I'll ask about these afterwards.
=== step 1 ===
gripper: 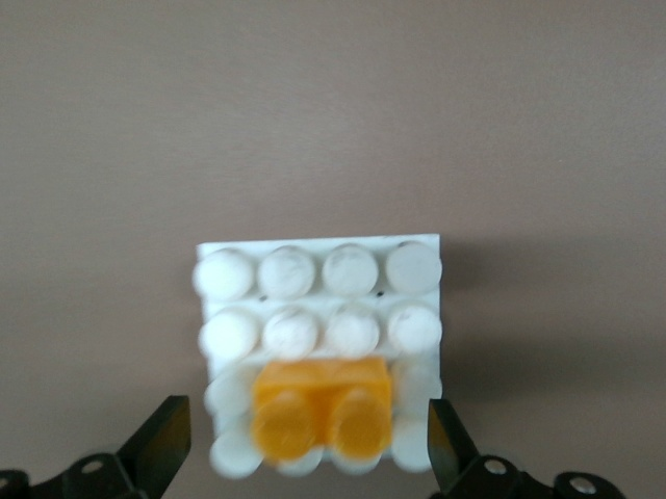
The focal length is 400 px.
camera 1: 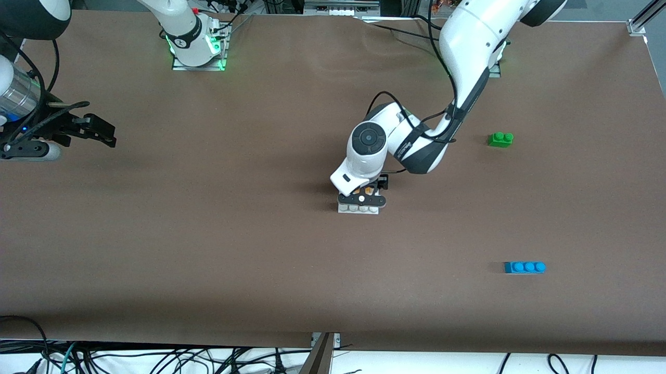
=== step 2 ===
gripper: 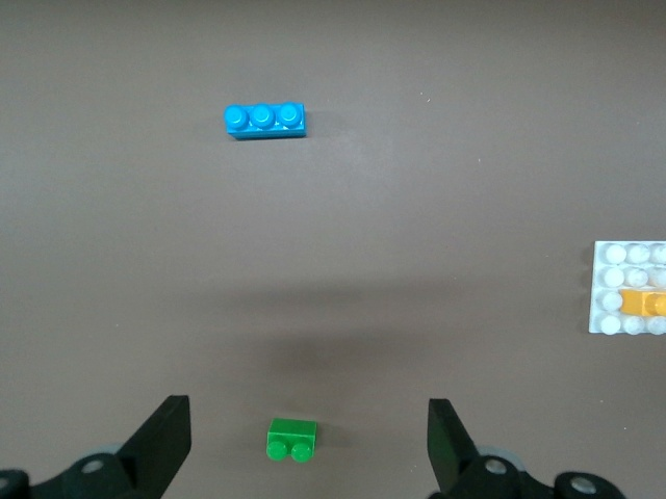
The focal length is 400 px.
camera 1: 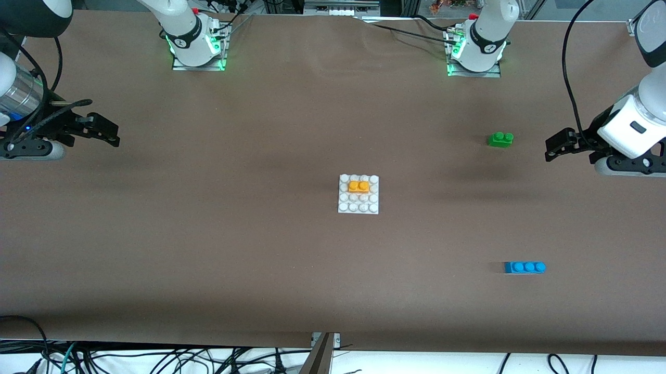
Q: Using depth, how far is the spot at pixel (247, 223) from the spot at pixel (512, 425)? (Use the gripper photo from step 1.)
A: 0.191 meters
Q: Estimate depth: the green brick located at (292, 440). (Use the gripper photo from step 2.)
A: 0.534 meters
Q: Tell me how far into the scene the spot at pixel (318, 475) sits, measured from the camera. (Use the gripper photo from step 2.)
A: 0.571 meters
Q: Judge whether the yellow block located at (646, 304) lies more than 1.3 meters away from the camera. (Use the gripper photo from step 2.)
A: no
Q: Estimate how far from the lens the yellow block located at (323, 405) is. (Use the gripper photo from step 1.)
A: 0.187 meters
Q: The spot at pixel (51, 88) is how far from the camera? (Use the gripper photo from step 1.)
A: 0.210 meters
